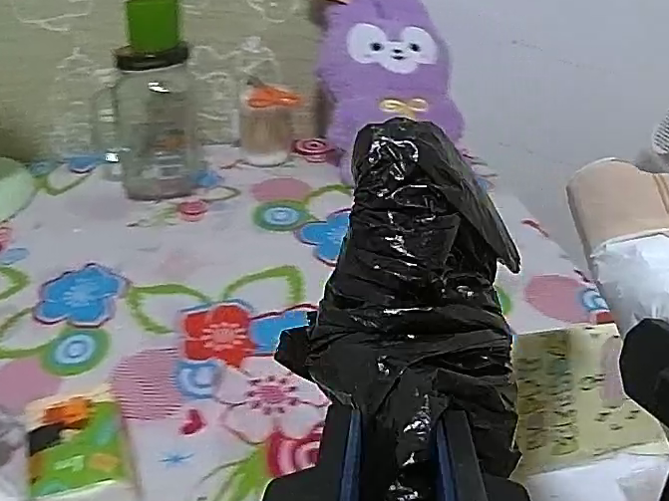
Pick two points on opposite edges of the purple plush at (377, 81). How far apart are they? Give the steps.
True size: about 12.9 cm
Endpoints: (327, 92), (450, 66)
Size in the image = sqrt((450 - 327)^2 + (92 - 66)^2) = 126 px
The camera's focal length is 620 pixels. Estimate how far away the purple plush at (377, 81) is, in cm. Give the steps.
Distance from the camera = focal length * true size / size in the image = 620 * 12.9 / 126 = 63.5 cm
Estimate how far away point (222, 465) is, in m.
0.30
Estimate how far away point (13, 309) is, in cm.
39.6
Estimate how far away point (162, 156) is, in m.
0.53
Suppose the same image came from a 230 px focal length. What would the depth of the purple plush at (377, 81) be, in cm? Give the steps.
Distance from the camera = focal length * true size / size in the image = 230 * 12.9 / 126 = 23.5 cm
